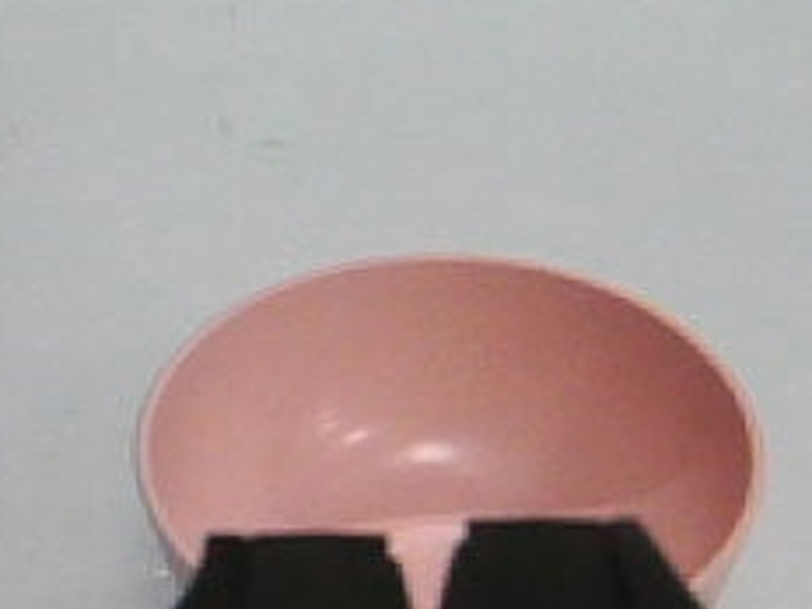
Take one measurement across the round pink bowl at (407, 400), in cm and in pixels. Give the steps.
Physical size ≈ 13.7 cm
Edges: (143, 496), (740, 392)
Size in the image = √((740 − 143)² + (496 − 392)²) = 606 px
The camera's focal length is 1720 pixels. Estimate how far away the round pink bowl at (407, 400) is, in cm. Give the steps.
Distance = focal length × physical size / size in the image = 1720 × 13.7 / 606 = 38.9 cm
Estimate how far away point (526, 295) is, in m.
0.420
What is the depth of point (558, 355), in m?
0.418
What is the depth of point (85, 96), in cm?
61.8
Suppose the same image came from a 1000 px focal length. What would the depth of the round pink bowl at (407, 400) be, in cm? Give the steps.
Distance = focal length × physical size / size in the image = 1000 × 13.7 / 606 = 22.6 cm
